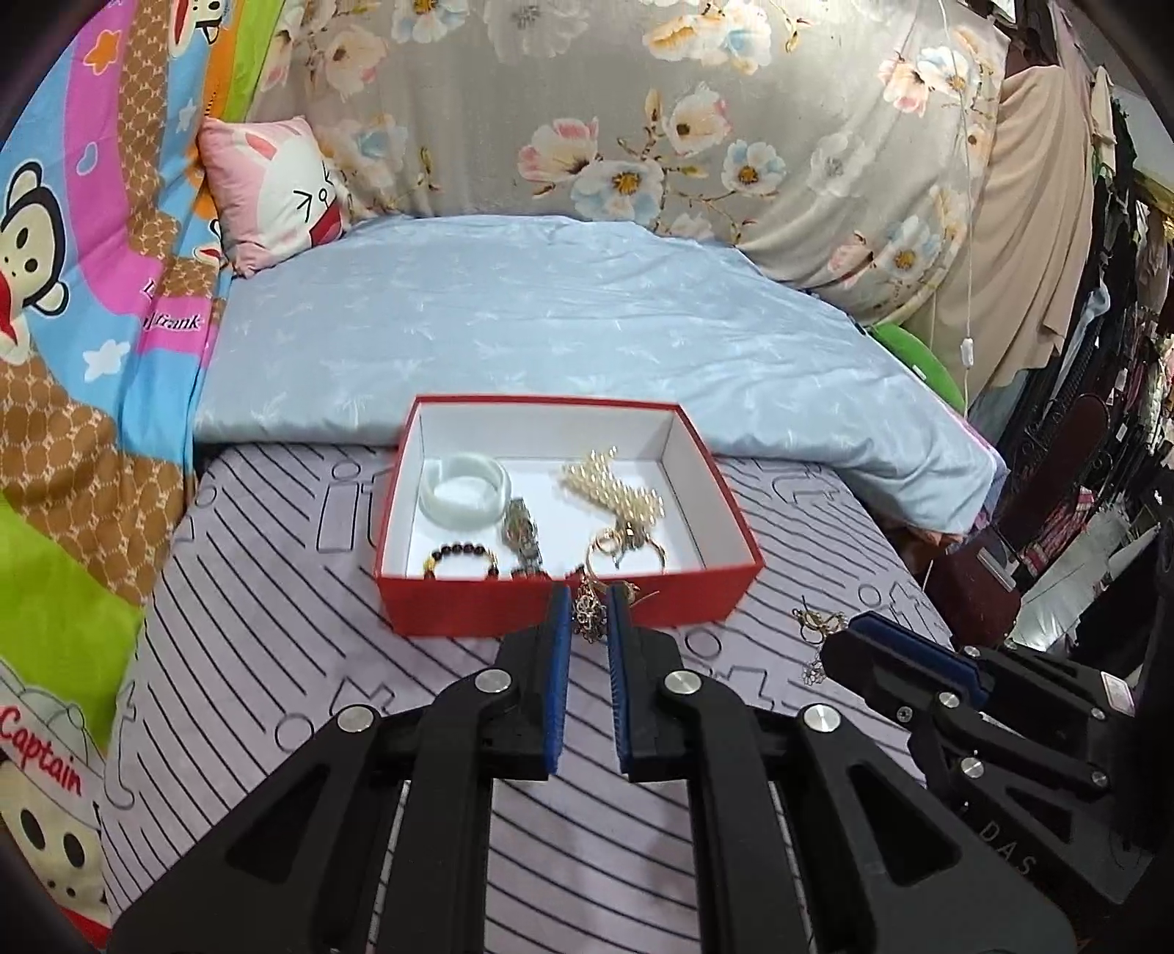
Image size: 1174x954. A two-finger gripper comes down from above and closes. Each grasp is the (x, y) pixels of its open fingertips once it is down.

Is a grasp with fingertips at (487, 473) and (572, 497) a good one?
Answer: No

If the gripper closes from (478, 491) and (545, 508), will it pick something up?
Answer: Yes

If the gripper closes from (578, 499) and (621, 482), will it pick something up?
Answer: Yes

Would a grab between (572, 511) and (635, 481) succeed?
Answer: Yes

